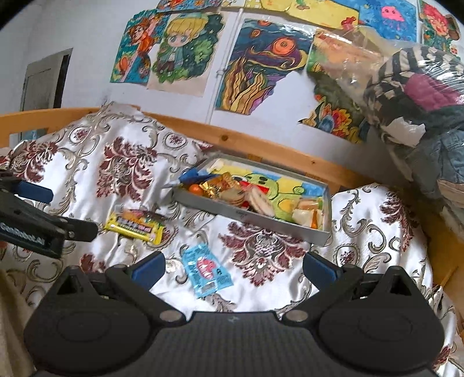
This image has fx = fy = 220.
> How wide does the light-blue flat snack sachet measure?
To grasp the light-blue flat snack sachet, the gripper must open about 5.6 centimeters.
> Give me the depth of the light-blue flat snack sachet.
The camera sees the light-blue flat snack sachet at a depth of 33.4 centimeters.
